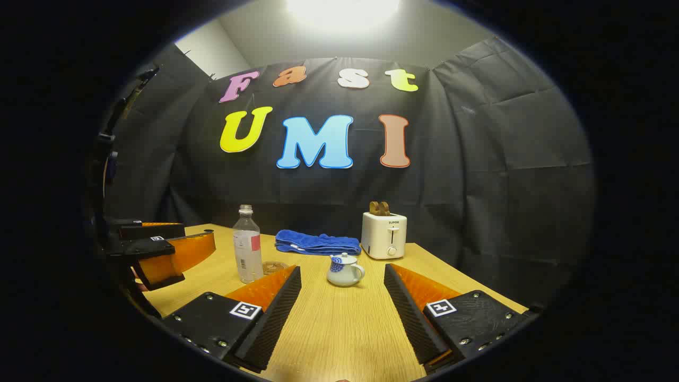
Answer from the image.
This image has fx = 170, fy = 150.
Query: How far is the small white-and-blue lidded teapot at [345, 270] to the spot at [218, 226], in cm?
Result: about 77.6 cm
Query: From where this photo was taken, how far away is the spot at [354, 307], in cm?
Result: about 25.3 cm
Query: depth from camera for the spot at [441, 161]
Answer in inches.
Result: about 28.2 in
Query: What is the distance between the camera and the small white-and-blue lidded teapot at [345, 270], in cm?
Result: about 34.1 cm
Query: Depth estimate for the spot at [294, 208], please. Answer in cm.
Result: about 73.3 cm
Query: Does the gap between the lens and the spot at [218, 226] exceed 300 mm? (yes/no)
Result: yes
